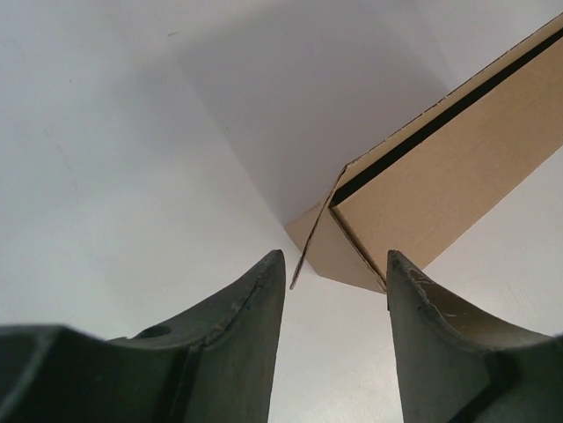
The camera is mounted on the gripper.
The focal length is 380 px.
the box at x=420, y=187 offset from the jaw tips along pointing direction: 6.8cm
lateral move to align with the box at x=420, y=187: 4.9cm right
